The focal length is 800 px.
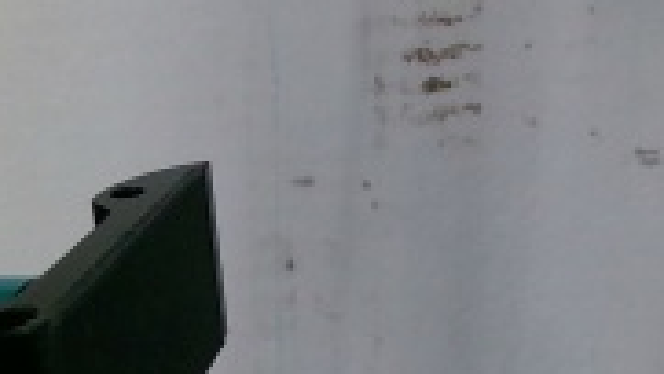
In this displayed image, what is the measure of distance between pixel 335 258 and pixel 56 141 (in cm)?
11.6

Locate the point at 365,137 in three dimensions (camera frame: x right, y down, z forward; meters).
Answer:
(0.013, -0.018, 0.292)

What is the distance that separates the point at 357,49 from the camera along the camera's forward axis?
0.29 m

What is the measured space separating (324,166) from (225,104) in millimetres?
44

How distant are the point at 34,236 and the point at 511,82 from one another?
0.627ft

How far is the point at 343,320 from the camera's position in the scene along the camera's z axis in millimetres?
296

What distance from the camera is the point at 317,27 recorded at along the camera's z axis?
0.967ft

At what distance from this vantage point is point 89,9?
0.32 metres

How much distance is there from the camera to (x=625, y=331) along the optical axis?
0.27 m

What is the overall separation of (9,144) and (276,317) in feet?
0.40

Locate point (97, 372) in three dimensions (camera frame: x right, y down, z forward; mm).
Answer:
(-22, 17, 79)

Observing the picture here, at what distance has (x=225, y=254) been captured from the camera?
30.7 cm

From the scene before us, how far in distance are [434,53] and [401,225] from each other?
0.06 meters

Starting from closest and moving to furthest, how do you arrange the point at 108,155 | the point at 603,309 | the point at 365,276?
the point at 603,309, the point at 365,276, the point at 108,155

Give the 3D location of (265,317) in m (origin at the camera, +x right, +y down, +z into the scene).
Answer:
(-0.023, 0.049, 0.303)

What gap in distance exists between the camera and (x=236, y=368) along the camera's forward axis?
0.31 m

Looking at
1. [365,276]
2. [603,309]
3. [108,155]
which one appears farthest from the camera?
[108,155]

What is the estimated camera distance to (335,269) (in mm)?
296

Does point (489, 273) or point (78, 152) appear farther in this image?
point (78, 152)

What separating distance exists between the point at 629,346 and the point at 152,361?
8.77 inches

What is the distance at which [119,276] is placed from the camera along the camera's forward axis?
3.29 inches

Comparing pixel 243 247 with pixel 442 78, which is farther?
pixel 243 247
